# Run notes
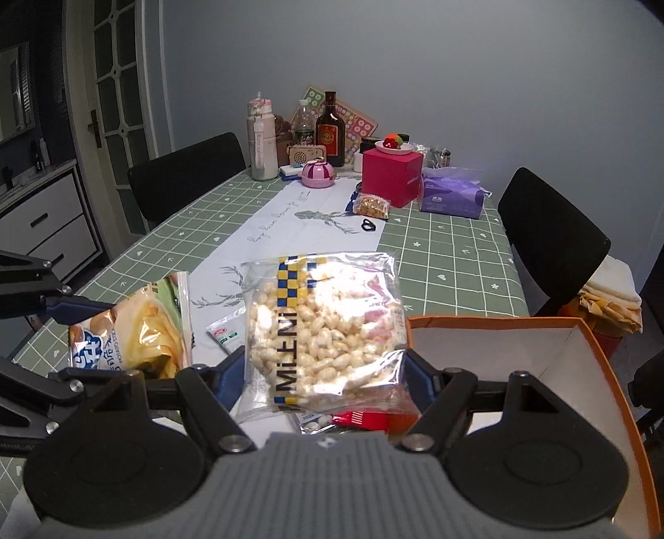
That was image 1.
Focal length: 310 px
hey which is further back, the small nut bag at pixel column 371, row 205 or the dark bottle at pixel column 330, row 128 dark bottle
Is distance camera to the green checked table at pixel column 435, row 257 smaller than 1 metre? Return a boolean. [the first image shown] True
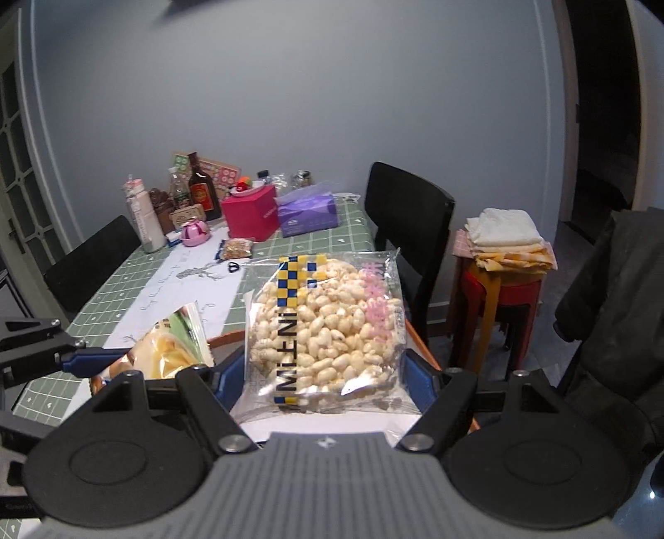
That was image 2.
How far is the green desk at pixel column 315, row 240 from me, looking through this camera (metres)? 0.751
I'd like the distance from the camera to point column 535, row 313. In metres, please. 0.900
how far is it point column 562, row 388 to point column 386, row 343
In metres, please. 0.738
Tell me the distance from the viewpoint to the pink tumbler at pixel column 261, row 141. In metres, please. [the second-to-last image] 0.792
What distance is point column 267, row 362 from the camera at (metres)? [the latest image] 0.129
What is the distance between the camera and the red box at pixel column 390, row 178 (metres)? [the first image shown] 0.693
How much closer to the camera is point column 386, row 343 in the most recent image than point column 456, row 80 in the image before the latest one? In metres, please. 0.599
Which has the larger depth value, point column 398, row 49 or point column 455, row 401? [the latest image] point column 398, row 49
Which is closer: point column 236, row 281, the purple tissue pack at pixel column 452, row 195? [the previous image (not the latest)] point column 236, row 281
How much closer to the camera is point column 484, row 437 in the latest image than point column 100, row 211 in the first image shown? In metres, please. 1.563
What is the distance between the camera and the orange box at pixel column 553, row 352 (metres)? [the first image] 0.289
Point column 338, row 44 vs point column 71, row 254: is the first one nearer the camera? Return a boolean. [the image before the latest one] True
